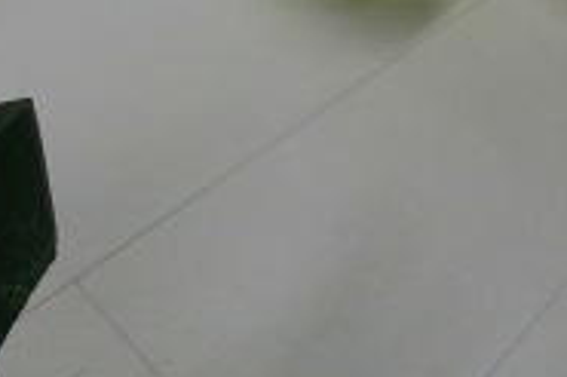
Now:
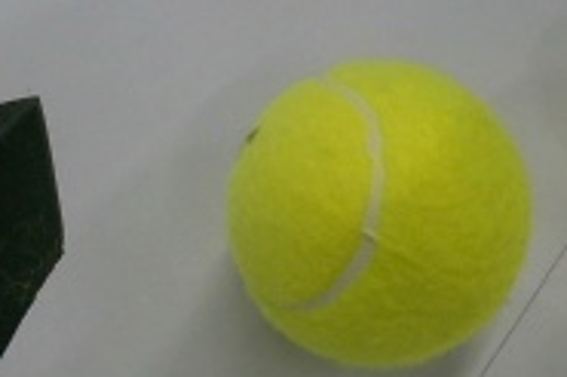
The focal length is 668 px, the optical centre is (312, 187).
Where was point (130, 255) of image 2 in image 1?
out of view
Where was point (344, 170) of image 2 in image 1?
out of view
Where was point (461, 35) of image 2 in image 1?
out of view
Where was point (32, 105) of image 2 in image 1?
on the gripper
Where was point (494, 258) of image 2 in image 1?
out of view
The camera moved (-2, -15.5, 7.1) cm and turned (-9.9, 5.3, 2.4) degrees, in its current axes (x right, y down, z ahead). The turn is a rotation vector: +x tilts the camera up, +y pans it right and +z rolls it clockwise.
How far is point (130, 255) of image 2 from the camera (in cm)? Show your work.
In image 1: out of view, so can't triangulate
Estimated depth ≈ 16.9 cm
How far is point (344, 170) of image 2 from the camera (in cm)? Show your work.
In image 1: out of view, so can't triangulate
Estimated depth ≈ 12.0 cm
